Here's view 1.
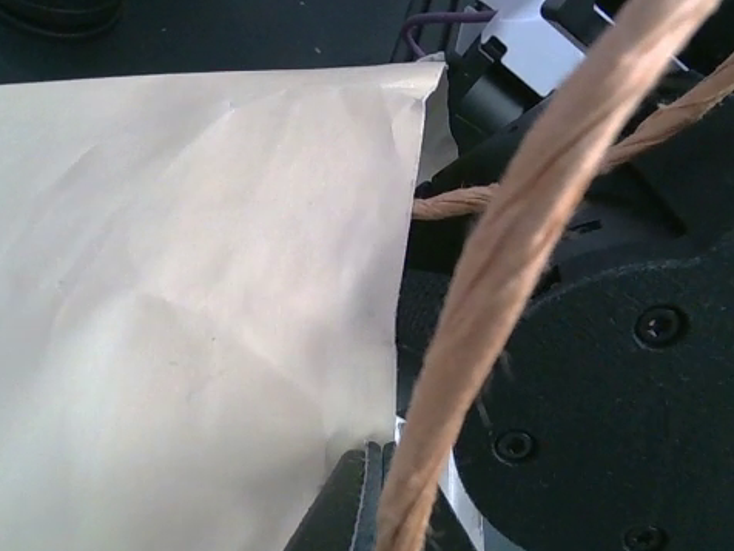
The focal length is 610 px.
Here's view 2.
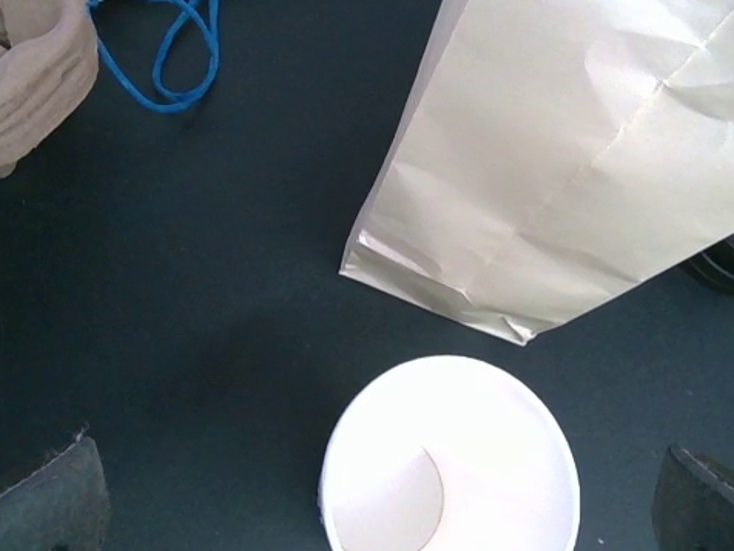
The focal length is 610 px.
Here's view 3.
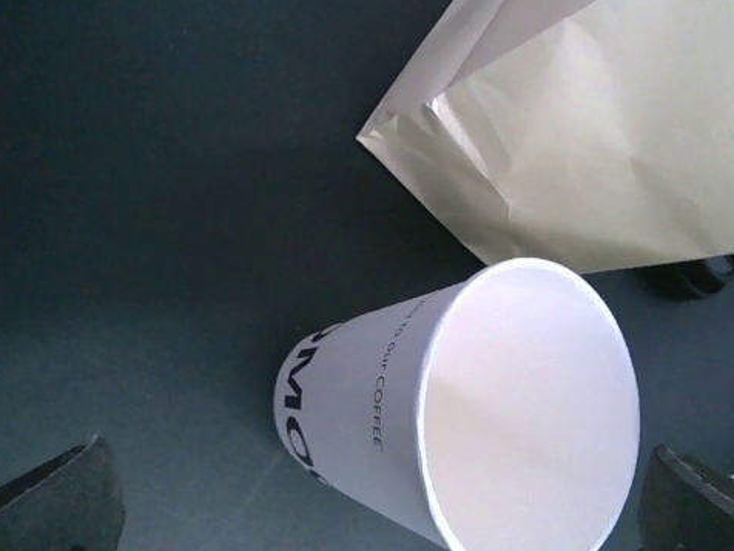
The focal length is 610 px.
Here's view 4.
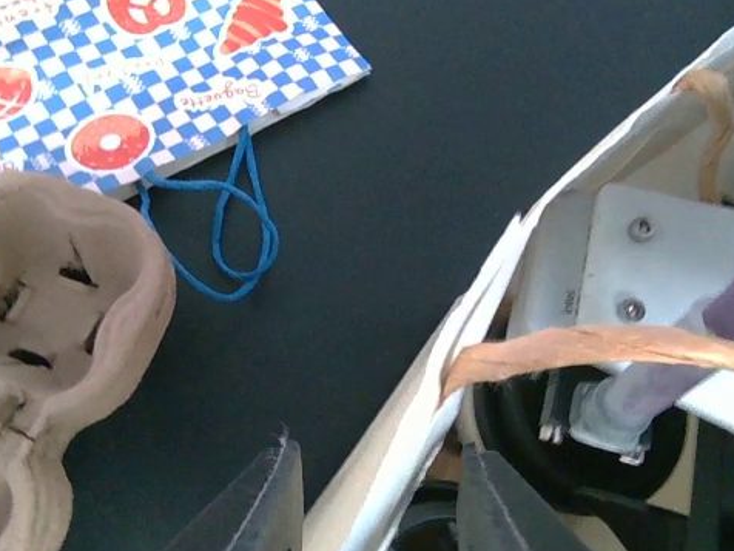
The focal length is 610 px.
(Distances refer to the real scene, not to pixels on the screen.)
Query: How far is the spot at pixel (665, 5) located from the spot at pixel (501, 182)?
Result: approx. 239 millimetres
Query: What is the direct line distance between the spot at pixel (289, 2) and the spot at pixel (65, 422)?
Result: approx. 316 millimetres
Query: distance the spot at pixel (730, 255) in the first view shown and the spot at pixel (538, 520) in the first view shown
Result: approx. 49 millimetres
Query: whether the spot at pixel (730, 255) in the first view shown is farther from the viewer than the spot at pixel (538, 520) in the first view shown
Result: no
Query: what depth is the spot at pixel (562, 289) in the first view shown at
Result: approx. 78 millimetres
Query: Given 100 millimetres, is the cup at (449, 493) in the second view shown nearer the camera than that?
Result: no
